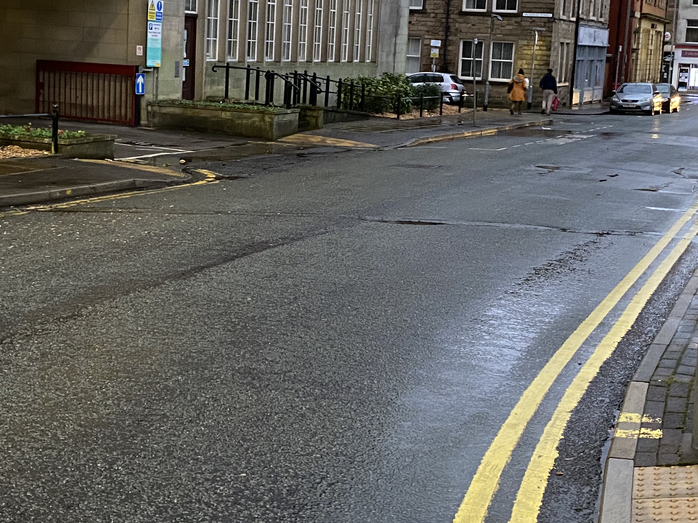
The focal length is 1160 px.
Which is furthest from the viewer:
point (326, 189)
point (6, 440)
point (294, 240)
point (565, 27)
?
point (565, 27)

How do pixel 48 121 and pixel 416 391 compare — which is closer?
pixel 416 391

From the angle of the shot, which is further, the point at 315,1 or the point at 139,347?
the point at 315,1

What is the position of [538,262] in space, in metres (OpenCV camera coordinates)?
(1.86, 0.01, 11.50)

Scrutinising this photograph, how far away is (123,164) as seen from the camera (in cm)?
1801

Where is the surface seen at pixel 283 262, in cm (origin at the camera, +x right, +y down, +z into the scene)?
(-60, 0, 1077)

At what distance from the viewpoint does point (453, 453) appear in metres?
6.02

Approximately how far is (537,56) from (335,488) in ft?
170

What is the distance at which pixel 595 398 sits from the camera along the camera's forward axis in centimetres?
708

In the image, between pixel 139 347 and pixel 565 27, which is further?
pixel 565 27

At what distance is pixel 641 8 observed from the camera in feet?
252

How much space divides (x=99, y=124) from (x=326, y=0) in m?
13.0

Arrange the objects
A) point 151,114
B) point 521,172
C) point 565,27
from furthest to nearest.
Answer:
point 565,27
point 151,114
point 521,172

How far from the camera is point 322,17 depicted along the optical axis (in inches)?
1408

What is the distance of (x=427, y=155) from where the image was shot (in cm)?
2371

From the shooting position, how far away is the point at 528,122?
3968 centimetres

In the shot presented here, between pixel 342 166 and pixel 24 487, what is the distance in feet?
50.8

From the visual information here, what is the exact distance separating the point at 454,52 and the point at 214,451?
52.9 m

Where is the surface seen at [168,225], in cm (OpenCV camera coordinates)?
(-197, -39, 1269)

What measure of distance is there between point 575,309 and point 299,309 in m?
2.28

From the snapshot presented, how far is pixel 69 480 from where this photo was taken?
213 inches

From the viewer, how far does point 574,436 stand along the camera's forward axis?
6.38 m

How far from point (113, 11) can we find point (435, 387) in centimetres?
2066
